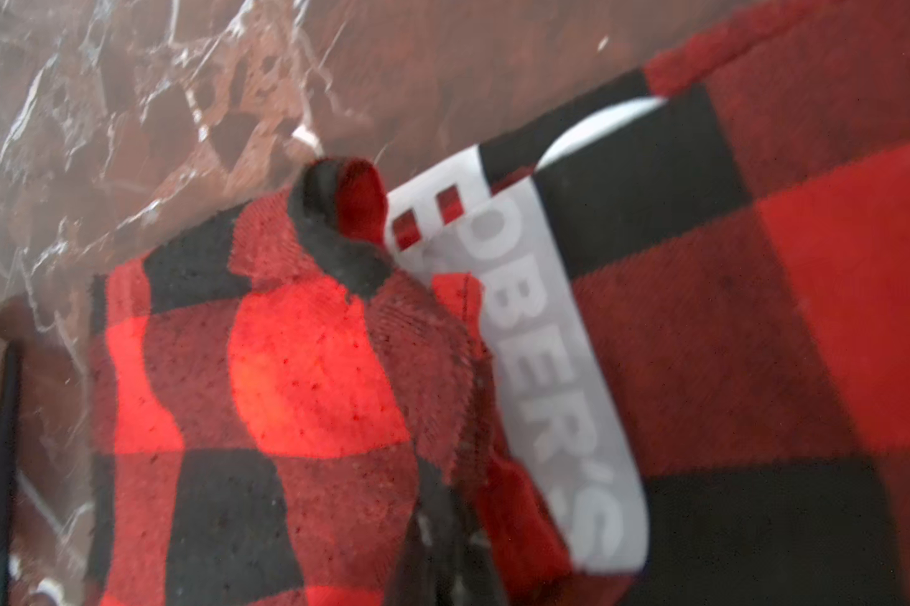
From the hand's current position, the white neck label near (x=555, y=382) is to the right.
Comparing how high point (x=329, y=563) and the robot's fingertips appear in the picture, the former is lower.
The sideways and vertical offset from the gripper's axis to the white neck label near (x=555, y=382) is 27 millimeters to the right and 25 millimeters up.
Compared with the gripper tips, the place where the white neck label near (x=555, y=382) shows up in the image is higher.
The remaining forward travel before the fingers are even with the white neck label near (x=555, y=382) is 12 millimeters.
